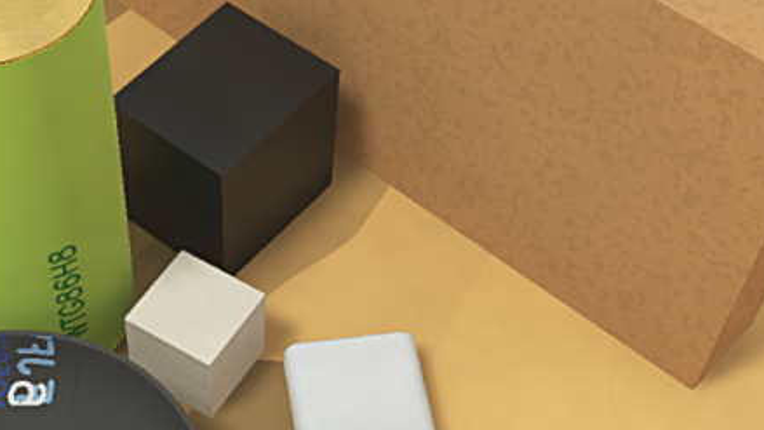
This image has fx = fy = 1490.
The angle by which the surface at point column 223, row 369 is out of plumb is 0 deg.
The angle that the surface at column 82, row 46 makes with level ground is 90 deg.
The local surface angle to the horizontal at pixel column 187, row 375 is 90 deg.
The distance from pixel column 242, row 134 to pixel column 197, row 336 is 2.3 inches.
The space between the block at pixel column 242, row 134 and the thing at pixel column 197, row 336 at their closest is 0.5 inches.
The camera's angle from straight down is 39 deg.
